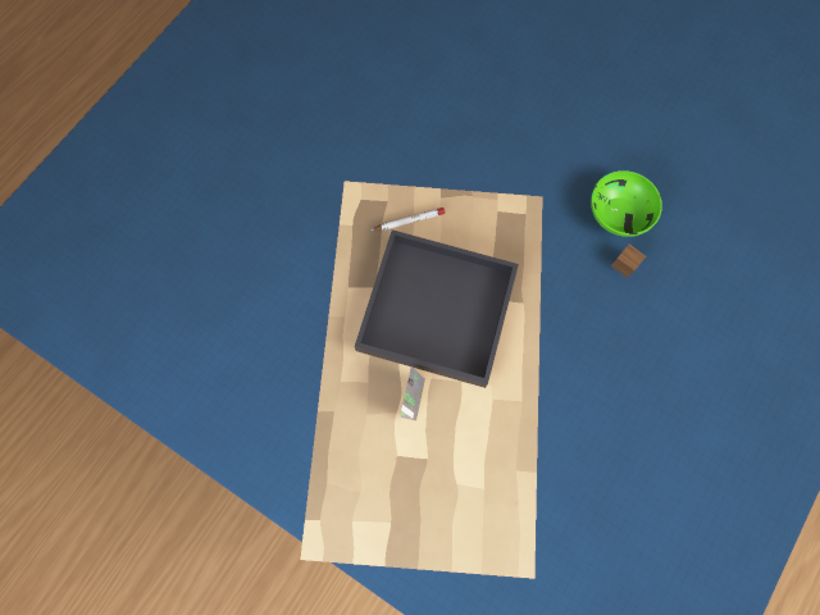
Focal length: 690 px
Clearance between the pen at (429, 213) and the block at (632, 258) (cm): 21.2
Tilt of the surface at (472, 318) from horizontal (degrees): 0
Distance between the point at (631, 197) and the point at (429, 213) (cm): 25.4
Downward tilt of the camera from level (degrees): 73
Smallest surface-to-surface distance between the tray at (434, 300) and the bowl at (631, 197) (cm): 11.3
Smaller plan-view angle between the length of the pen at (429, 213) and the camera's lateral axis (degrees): 17
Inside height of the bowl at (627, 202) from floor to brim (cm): 2.7
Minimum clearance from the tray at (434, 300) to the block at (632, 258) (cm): 11.7
